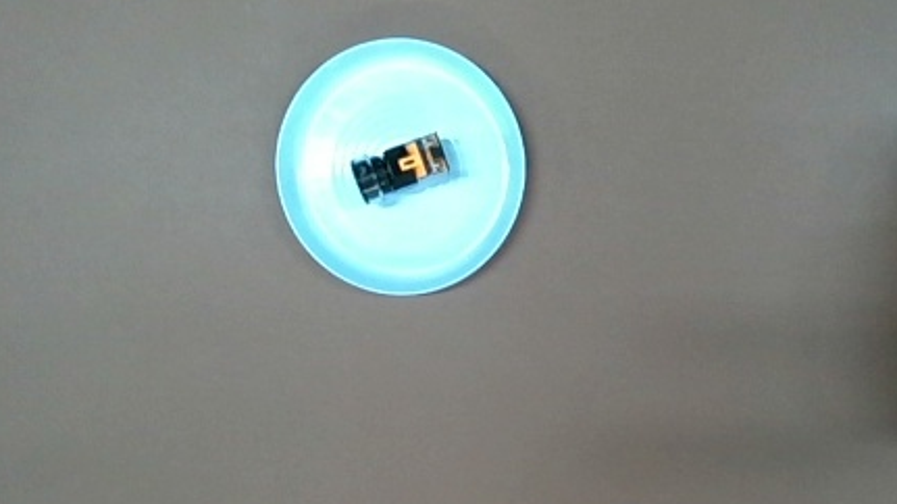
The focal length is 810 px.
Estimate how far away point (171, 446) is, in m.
0.658
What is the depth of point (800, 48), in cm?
58.8
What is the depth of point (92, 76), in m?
0.606
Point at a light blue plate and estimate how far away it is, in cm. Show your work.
Pixel: (392, 90)
Opposite edges: (401, 40), (401, 294)
Size in pixels = 294 - 40 = 254 px
Physical size ≈ 18.4 cm
Depth = focal length · physical size / size in pixels = 810 · 18.4 / 254 = 58.7 cm
